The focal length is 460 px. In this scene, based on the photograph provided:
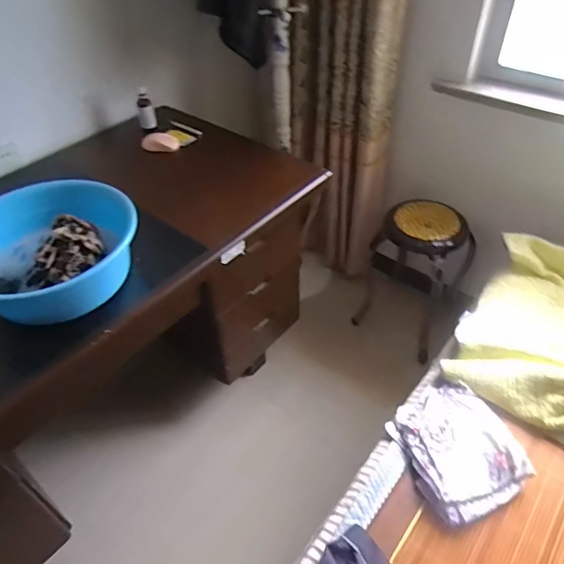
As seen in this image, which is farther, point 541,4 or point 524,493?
point 541,4

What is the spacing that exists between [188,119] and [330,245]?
837 millimetres

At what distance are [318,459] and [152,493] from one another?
570 mm

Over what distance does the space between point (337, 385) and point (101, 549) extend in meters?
0.911

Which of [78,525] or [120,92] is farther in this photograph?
[120,92]

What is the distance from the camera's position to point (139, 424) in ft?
4.616

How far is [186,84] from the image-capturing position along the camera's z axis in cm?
163.4

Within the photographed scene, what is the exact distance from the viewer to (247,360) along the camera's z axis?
1.511 m

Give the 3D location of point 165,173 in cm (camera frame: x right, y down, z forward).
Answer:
(-33.7, -31.3, 133.7)

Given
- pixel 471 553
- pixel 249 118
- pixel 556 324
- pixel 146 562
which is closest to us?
pixel 471 553

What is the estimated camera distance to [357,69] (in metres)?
1.482

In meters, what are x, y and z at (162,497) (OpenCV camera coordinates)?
(-0.373, 0.672, 1.442)

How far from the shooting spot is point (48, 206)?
3.214ft

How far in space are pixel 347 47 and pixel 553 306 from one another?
97.8cm

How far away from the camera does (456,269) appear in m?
1.706

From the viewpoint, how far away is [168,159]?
4.399ft

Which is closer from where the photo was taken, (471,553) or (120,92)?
(471,553)

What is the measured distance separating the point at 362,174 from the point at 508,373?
0.916 m

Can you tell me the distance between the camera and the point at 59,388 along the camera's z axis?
0.907m

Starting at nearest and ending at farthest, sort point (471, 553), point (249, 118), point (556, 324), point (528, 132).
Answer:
point (471, 553) → point (556, 324) → point (528, 132) → point (249, 118)

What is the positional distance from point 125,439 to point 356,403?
0.810 metres

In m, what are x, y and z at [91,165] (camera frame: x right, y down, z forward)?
(-0.552, -0.336, 1.340)

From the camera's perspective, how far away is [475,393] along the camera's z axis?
104.9 cm
